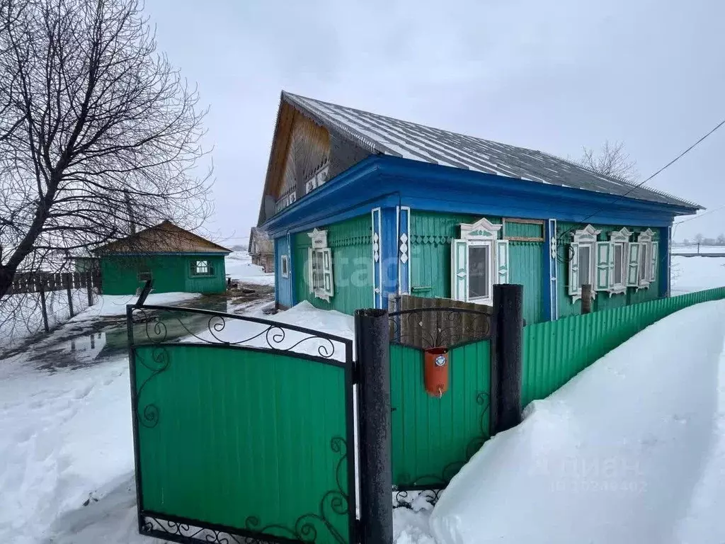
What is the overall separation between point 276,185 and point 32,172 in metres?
8.58

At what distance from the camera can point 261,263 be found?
4544 centimetres

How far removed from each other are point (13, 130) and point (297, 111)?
244 inches

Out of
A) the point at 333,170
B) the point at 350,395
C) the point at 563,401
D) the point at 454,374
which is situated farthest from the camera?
the point at 333,170

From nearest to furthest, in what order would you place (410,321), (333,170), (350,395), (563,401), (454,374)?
(350,395) → (454,374) → (563,401) → (410,321) → (333,170)

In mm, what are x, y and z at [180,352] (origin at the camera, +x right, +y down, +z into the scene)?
(-1319, 584, 2352)

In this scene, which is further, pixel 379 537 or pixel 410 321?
pixel 410 321

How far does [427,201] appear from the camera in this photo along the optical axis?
5586mm

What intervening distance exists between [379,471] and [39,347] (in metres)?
9.45

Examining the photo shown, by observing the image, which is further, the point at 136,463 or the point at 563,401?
the point at 563,401

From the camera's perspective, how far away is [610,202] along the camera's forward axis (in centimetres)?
816

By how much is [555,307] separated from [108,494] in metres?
8.32

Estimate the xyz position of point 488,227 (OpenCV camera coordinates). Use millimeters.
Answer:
(2463, -881, 6344)

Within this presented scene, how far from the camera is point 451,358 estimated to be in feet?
8.80

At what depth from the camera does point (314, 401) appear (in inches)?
84.8

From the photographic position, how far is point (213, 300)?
1576cm

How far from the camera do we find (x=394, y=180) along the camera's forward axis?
518cm

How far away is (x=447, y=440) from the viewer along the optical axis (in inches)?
106

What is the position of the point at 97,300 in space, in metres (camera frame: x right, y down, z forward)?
(-12.09, 1.31, 14.76)

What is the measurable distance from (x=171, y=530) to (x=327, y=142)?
7304mm

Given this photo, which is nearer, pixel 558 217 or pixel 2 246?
pixel 2 246

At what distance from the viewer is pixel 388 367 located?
2.10 meters

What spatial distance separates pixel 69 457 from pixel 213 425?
2.46 m
